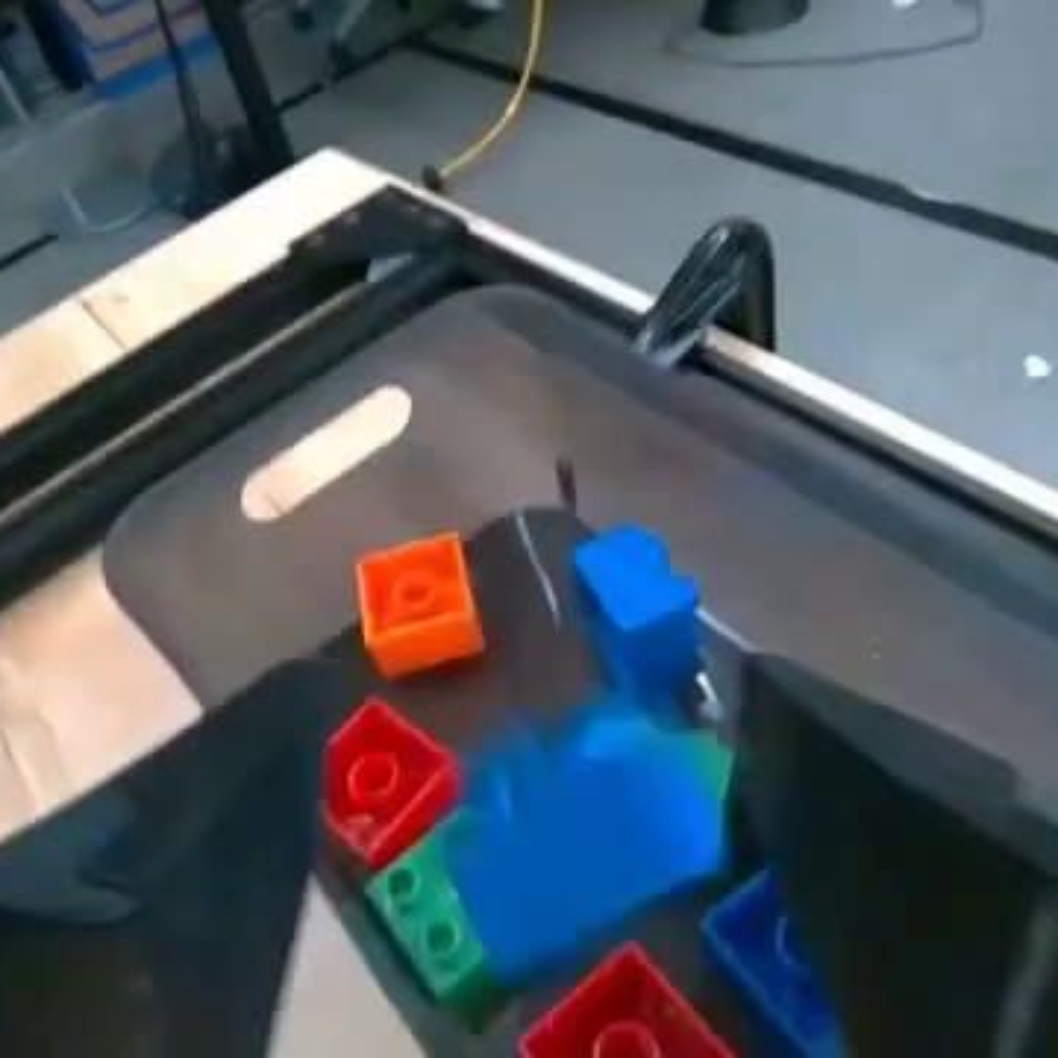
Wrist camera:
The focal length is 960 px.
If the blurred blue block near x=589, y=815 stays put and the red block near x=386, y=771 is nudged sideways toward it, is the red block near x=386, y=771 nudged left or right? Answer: Right
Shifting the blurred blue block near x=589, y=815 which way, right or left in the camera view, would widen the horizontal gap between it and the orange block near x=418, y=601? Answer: Right
